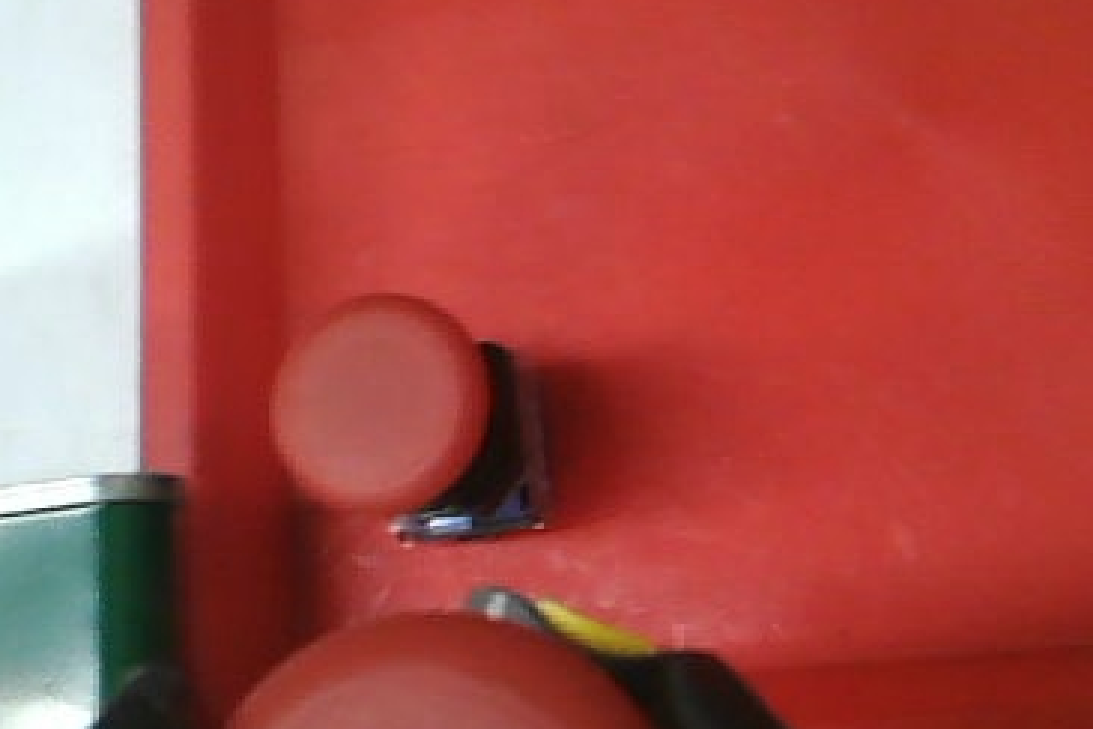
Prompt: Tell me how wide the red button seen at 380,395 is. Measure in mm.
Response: 37 mm

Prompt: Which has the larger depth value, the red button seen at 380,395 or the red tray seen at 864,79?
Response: the red tray

